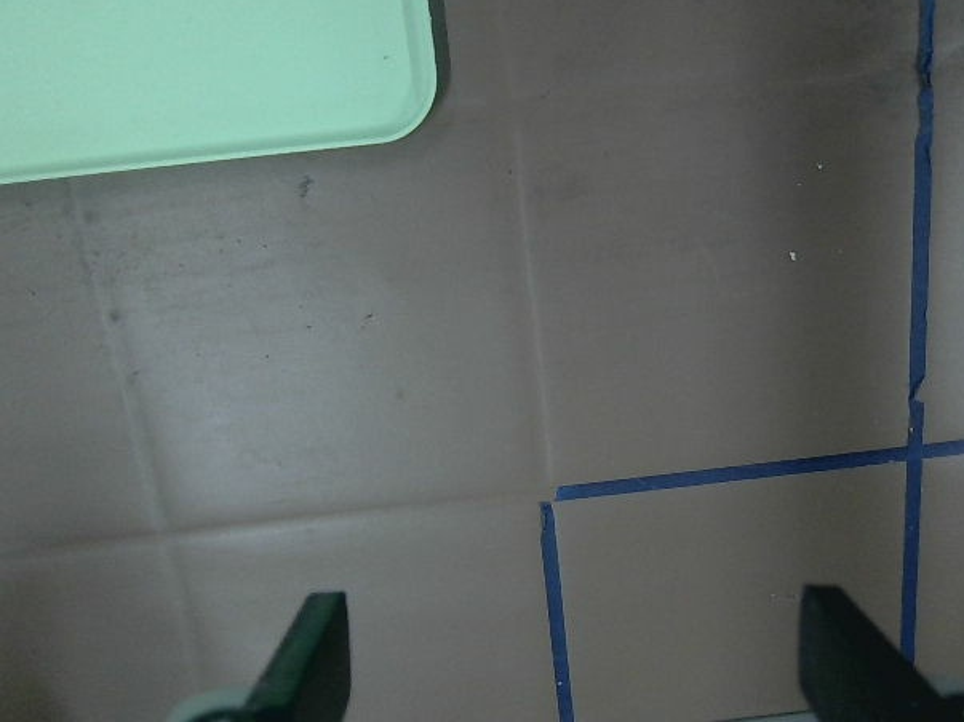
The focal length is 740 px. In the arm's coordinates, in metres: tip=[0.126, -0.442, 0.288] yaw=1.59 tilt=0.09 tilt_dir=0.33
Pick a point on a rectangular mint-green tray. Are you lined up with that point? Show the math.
Rectangular mint-green tray: pixel (144, 59)
Where the gripper would land: (525, 347)
Gap right in the picture ≈ -0.200 m
Gap up in the picture ≈ 0.166 m
Picture right, in the arm's axes = (cos(yaw), sin(yaw)) = (cos(1.59), sin(1.59)) = (-0.019, 1.000)
Picture up, in the arm's axes = (-sin(yaw), cos(yaw)) = (-1.000, -0.019)
Move = gap right × picture right + gap up × picture up = -0.200 × (-0.019, 1.000) + 0.166 × (-1.000, -0.019) = (-0.162, -0.203) m
Goal = tip + move = (0.126, -0.442) + (-0.162, -0.203) = (-0.036, -0.645) m
Distance to move = √((-0.162)² + (-0.203)²) = 0.260 m
Lined up (within 0.02 m)? 0.260 ≥ 0.02, so no
